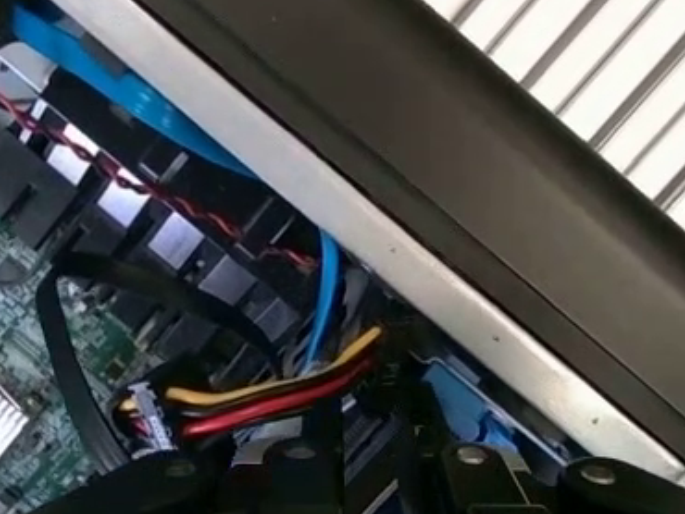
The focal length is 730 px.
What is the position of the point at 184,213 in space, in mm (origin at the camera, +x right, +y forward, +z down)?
(-48, 219, -13)

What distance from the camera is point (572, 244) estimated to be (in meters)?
0.15

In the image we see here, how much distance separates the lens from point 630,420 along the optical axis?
0.16 meters

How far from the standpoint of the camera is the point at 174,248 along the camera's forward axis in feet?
0.74

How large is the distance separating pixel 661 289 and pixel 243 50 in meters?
0.10

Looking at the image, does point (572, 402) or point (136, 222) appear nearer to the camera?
point (572, 402)

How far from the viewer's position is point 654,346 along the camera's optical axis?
0.506 ft

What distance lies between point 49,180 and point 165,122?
0.09m

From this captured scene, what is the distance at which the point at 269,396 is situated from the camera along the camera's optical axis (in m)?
0.14

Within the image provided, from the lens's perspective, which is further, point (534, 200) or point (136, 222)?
point (136, 222)

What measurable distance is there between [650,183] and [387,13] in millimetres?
226

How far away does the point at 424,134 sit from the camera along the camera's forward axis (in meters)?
0.14

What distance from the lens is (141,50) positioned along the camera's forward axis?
142mm

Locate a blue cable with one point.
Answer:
(326, 287)

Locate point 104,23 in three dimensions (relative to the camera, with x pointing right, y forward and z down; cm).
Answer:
(-4.8, 14.1, -4.7)

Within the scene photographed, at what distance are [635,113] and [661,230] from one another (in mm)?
187

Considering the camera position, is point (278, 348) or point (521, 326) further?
point (278, 348)

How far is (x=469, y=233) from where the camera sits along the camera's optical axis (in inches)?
5.85
